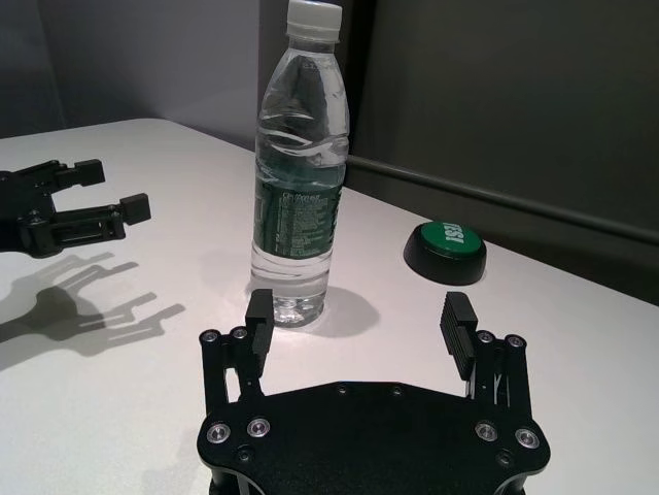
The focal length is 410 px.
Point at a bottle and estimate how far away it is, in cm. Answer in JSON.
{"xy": [303, 116], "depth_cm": 23.6}
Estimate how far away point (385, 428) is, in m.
0.102
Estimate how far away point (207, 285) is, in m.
0.352
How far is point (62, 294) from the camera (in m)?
0.318
